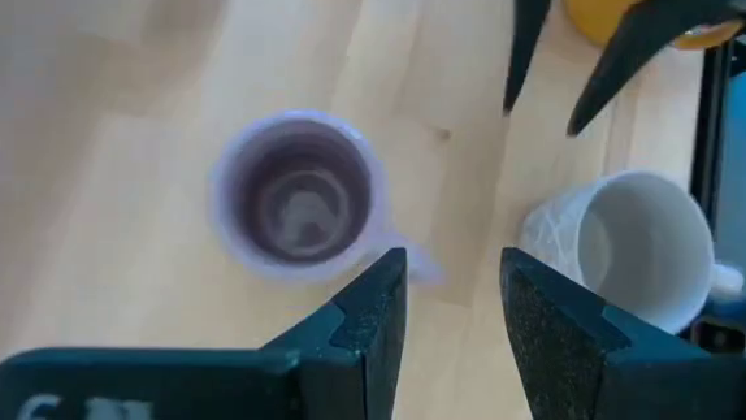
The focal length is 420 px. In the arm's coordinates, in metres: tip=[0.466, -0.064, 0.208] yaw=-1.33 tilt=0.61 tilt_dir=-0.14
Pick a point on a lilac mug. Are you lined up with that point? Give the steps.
Lilac mug: pixel (298, 203)
Spot straight below the gripper: (357, 274)
Error right in the image ≈ -0.045 m
Error up in the image ≈ 0.048 m
Image right, in the arm's axes = (cos(yaw), sin(yaw)) = (cos(-1.33), sin(-1.33)) = (0.238, -0.971)
Image up, in the arm's axes = (-sin(yaw), cos(yaw)) = (0.971, 0.238)
Move = error right · image right + error up · image up = -0.045 · (0.238, -0.971) + 0.048 · (0.971, 0.238) = (0.036, 0.055) m
Target = tip + move = (0.466, -0.064) + (0.036, 0.055) = (0.502, -0.009) m
Distance to move = √(0.036² + 0.055²) = 0.066 m
Lined up (within 0.02 m)? 0.066 ≥ 0.02, so no
